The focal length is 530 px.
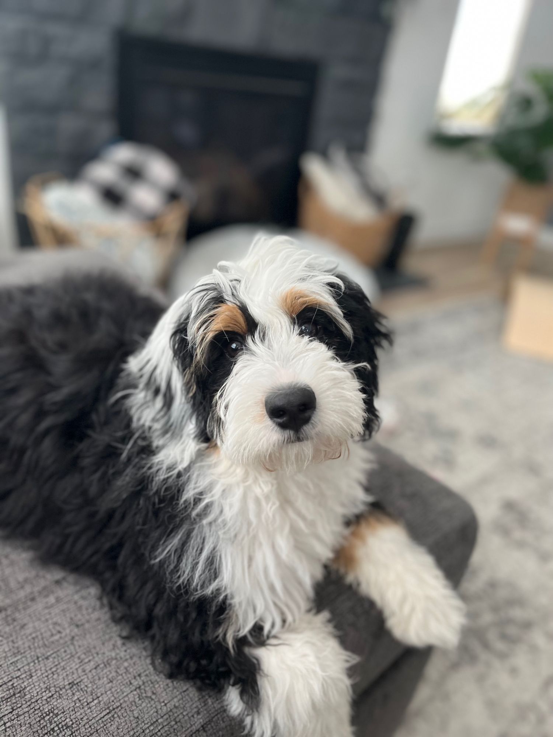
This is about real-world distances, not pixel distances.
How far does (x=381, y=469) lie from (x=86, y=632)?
759mm

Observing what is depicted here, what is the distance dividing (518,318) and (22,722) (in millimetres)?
3502

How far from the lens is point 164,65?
298 centimetres

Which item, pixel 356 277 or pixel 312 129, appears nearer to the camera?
pixel 356 277

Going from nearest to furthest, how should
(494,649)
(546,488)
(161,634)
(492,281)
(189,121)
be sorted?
(161,634) → (494,649) → (546,488) → (189,121) → (492,281)

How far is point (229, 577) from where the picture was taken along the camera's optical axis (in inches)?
36.7

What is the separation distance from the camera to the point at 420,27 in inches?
154

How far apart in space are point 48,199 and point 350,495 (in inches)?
86.6

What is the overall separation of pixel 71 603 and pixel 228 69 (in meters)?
3.17

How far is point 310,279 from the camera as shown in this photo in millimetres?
902

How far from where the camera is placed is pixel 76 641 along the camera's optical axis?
0.93 meters

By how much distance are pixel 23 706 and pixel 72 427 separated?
1.59ft

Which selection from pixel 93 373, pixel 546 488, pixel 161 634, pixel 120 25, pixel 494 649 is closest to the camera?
pixel 161 634

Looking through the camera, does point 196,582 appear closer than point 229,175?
Yes

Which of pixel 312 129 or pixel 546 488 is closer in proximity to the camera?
pixel 546 488

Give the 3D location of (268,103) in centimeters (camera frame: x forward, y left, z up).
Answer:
(354, 5, 176)

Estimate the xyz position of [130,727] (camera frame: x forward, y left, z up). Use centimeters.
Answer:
(82, 22, -55)

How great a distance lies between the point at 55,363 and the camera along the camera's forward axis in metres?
1.14

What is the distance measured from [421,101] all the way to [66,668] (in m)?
4.62

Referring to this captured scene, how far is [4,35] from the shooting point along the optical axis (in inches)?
96.5

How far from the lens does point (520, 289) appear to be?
3943 millimetres

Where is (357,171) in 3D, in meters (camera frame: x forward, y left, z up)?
(3.91, -0.59, 1.45)

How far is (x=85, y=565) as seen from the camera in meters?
1.03
